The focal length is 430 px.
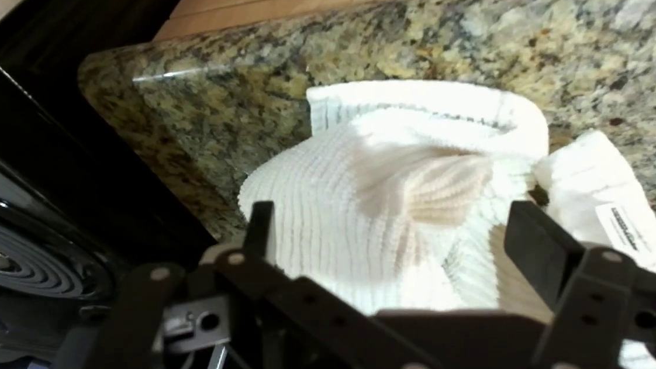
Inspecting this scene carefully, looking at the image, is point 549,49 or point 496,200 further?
point 496,200

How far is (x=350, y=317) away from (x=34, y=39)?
273 mm

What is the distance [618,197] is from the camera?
0.187 meters

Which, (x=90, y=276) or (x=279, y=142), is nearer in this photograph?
(x=279, y=142)

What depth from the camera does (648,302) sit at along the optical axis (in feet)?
0.378

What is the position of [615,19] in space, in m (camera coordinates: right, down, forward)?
(0.112, -0.065, 0.170)

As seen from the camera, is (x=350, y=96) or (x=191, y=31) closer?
(x=350, y=96)

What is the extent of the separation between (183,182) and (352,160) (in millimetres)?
184

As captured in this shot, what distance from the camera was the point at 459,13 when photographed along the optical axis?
18.2cm

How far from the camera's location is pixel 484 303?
9.42 inches

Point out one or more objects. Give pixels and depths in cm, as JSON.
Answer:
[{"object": "little printed label", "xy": [623, 230], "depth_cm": 18.0}]

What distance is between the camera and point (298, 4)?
0.305 metres

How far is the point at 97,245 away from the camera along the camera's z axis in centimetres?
30.9

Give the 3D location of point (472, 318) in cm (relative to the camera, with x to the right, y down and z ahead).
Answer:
(3.2, 3.0, 9.8)

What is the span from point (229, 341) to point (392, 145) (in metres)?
0.124

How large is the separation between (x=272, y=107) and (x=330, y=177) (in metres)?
0.077

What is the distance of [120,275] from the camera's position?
1.173 ft

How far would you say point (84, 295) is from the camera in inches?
17.02
